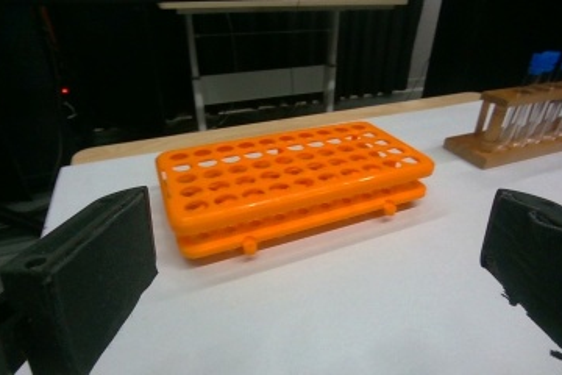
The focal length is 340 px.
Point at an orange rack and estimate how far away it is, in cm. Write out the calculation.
Pixel: (255, 189)
Endpoints: (166, 209), (433, 166)
Span in pixels = sqrt((433 - 166)**2 + (209 - 166)**2) = 270 px
Actual span ~ 23.8 cm
Depth = focal length * actual span / span in pixels = 340 * 23.8 / 270 = 30.0 cm
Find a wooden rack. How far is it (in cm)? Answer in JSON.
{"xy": [475, 146], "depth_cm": 42.8}
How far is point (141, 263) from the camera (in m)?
0.082
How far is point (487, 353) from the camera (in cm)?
20.7
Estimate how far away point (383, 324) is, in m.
0.225
